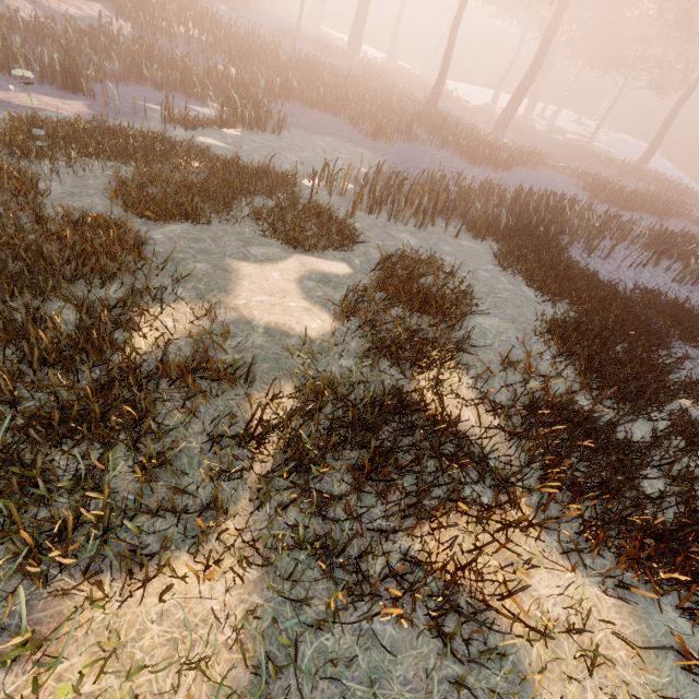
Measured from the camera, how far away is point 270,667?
94.7 inches

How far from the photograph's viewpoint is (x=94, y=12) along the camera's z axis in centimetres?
1867

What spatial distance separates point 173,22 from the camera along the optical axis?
19.4 meters

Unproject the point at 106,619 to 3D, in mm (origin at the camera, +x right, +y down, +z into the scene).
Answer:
(-1797, 1999, 2584)

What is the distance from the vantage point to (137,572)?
112 inches

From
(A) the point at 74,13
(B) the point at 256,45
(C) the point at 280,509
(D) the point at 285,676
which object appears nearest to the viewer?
(D) the point at 285,676

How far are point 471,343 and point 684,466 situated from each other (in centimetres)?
372

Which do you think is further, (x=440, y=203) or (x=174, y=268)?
(x=440, y=203)

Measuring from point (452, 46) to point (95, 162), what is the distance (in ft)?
102

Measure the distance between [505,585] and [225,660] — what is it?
8.39 feet

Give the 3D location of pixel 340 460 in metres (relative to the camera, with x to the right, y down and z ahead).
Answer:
(-0.11, 1.29, 4.08)

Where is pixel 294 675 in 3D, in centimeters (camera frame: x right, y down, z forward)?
(-41, 244, 261)

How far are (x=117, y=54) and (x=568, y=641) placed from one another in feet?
84.0

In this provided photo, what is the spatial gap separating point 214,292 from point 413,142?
22.4 metres

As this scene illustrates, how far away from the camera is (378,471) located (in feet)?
12.6

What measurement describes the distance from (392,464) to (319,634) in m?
1.62

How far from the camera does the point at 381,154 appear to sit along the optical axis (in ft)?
64.5

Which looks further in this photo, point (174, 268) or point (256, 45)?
point (256, 45)

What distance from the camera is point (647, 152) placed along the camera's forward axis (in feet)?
147

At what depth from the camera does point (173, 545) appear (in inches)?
120

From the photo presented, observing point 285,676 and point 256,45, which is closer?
point 285,676

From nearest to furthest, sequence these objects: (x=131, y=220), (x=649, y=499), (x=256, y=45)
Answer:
(x=649, y=499) → (x=131, y=220) → (x=256, y=45)

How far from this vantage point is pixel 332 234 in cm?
820
